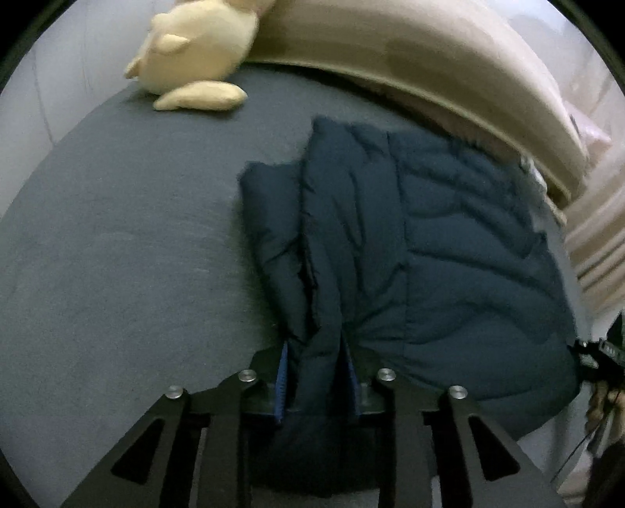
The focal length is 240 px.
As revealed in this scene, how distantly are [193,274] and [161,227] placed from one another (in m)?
0.044

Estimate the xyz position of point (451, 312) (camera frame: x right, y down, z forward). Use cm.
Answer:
(8.8, 2.8, 12.9)

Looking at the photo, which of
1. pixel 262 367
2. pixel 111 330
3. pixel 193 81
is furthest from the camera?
pixel 193 81

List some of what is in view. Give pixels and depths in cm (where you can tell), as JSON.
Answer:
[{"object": "bed", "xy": [118, 234], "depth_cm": 13.0}, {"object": "headboard", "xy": [410, 50]}, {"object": "plush toy", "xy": [195, 50]}, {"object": "jacket", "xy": [448, 249], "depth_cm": 15.2}]

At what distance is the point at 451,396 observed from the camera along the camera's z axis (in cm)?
5.9

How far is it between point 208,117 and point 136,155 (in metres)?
0.088

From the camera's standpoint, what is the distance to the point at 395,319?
0.412 ft

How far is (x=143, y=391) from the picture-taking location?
100 millimetres

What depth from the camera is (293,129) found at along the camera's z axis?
22.4 cm

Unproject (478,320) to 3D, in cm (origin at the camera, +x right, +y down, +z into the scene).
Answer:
(11.1, 3.5, 12.8)

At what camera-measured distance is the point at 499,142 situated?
0.403 meters

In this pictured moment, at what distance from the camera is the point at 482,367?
111 millimetres

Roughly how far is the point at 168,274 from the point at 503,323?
0.230 meters

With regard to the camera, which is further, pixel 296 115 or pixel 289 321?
pixel 296 115

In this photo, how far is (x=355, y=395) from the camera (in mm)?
72

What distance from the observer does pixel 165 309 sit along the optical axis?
0.123 metres

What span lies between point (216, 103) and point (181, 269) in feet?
0.638

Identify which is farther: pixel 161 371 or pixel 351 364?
pixel 161 371
